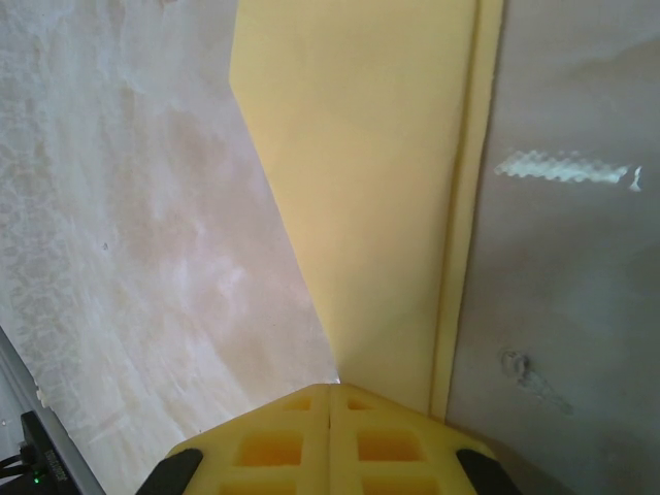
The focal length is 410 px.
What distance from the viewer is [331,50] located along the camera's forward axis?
0.253 ft

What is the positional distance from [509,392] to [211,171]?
0.091m

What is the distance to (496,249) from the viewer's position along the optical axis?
64 mm

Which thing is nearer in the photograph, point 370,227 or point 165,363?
point 370,227

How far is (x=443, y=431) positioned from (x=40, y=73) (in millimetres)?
244

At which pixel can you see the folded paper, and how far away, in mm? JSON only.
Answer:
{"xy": [361, 155], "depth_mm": 77}

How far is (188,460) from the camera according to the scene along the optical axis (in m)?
0.061

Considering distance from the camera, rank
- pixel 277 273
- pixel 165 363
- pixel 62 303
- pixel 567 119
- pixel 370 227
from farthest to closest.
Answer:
pixel 62 303, pixel 165 363, pixel 277 273, pixel 370 227, pixel 567 119

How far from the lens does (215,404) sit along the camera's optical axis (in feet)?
0.447

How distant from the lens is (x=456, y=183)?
0.066 meters

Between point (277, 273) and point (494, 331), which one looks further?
point (277, 273)

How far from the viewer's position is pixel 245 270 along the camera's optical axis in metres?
0.111

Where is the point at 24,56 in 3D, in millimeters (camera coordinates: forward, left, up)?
(214, 164, 105)

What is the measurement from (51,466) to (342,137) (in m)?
0.389

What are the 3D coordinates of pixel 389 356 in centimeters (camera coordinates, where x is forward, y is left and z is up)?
(8.1, -1.2, -2.1)

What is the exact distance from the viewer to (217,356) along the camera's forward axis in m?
0.129

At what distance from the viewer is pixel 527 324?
6.3cm

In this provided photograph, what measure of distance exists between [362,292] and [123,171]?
0.118m
